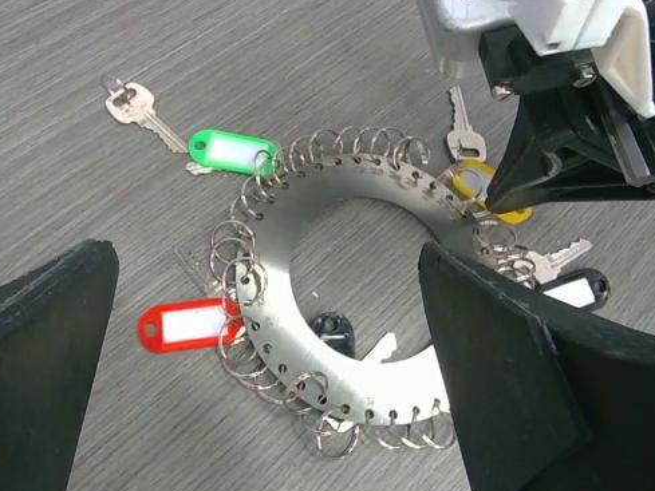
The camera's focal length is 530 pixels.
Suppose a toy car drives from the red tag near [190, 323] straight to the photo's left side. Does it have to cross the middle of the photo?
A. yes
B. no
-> B
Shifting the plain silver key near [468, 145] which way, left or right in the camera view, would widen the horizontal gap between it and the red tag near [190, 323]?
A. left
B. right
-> B
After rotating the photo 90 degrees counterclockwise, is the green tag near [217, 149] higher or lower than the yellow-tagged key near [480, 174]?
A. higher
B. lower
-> B
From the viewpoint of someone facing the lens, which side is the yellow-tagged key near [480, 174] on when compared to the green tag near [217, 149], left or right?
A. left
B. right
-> A
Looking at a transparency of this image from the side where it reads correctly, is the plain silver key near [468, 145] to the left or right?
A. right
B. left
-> A
